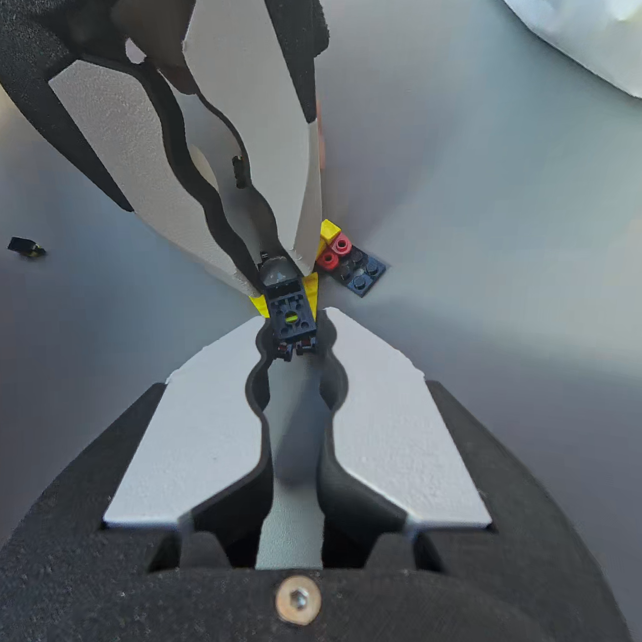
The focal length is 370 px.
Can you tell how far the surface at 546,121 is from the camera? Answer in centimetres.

16.3 cm from the camera.

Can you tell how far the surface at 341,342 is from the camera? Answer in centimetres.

10.9 cm from the camera.

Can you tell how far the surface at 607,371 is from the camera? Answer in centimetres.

12.9 cm from the camera.

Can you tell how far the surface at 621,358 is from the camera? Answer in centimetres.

13.0 cm from the camera.

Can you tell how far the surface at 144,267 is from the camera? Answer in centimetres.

18.7 cm from the camera.

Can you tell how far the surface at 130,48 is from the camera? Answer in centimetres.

22.7 cm from the camera.

